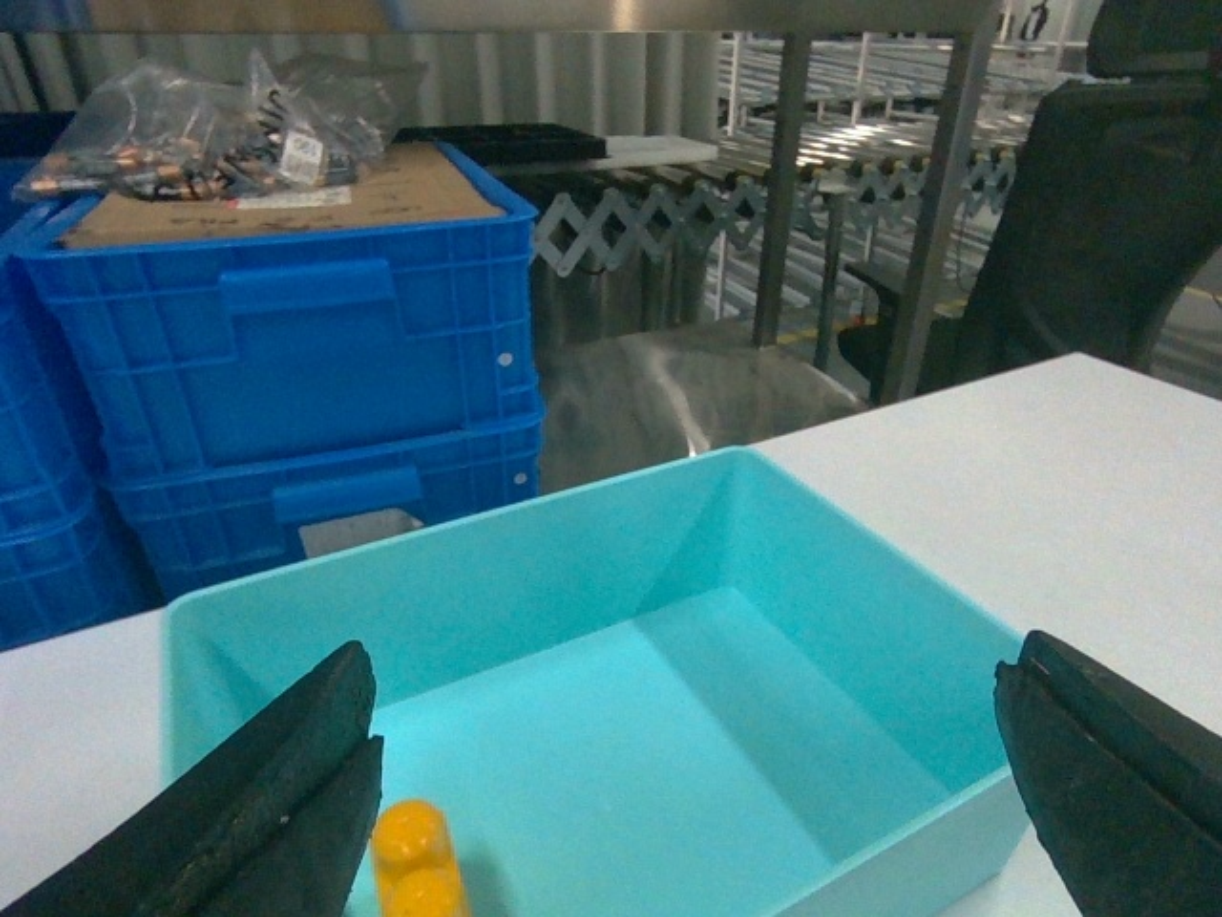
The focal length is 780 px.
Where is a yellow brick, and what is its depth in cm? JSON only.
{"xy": [417, 860], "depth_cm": 28.3}
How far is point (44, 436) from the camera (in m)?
0.47
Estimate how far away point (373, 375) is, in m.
0.56
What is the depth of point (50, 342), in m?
0.49
